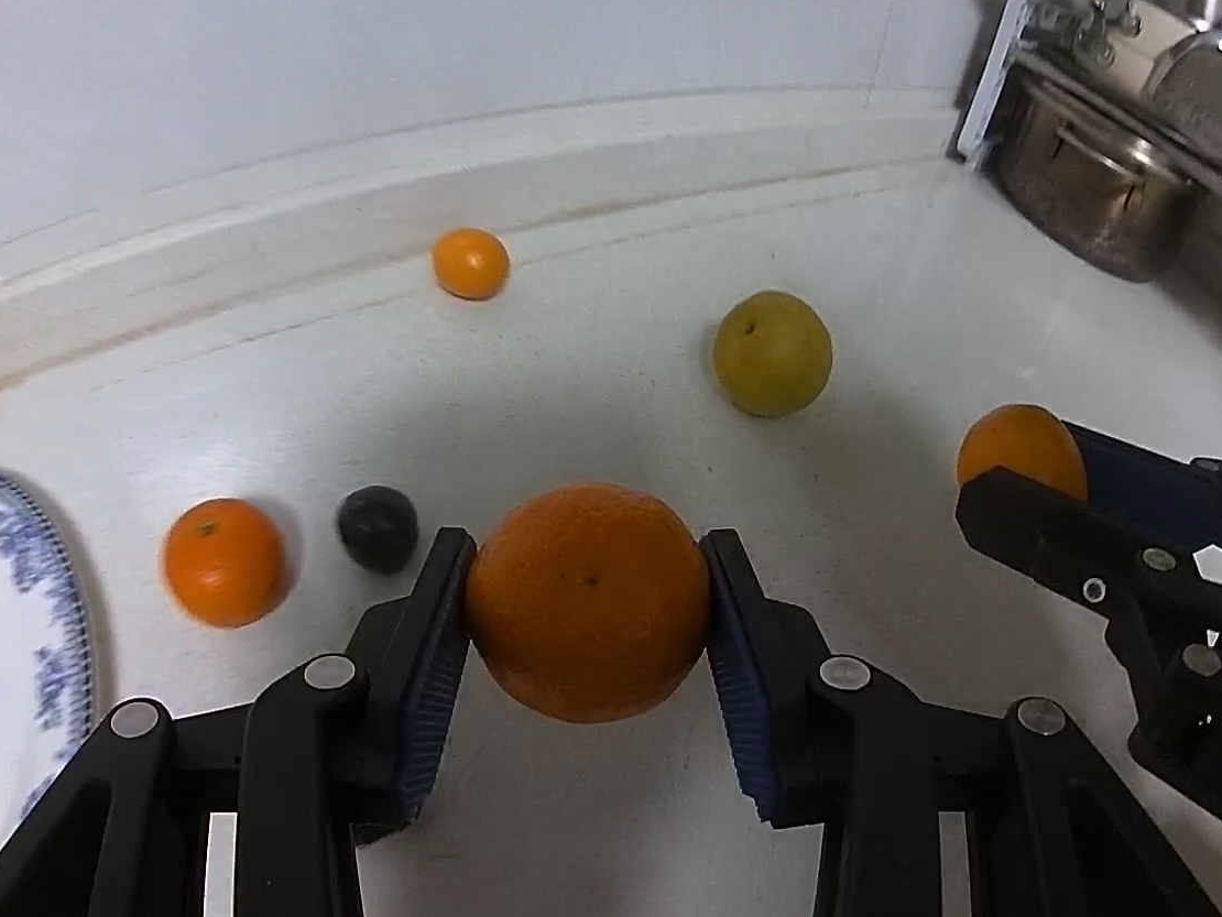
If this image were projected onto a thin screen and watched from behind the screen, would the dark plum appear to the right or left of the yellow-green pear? right
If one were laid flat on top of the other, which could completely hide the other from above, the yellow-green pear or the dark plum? the yellow-green pear
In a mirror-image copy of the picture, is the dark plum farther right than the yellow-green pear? yes
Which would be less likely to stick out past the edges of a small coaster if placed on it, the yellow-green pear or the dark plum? the dark plum
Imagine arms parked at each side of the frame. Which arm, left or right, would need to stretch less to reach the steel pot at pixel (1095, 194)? right
